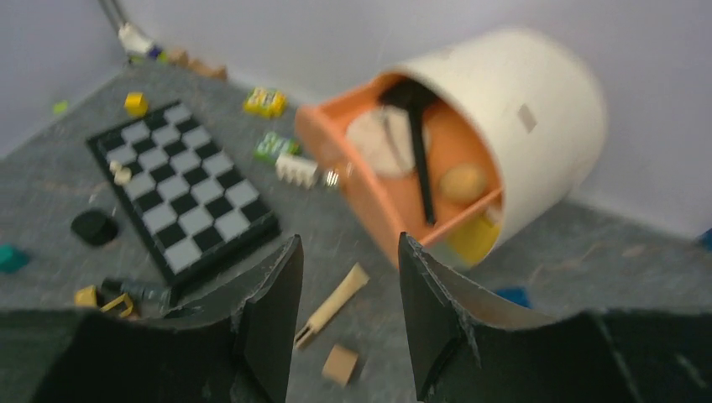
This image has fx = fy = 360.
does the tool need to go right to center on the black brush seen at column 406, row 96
Yes

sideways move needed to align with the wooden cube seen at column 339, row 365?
Left: 1.4 centimeters

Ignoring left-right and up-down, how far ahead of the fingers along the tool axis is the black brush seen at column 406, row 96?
Approx. 26.1 centimeters

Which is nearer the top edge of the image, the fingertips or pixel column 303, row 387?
The fingertips

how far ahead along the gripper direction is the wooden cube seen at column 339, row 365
Approx. 3.1 centimeters

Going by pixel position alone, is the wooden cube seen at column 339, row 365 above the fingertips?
No

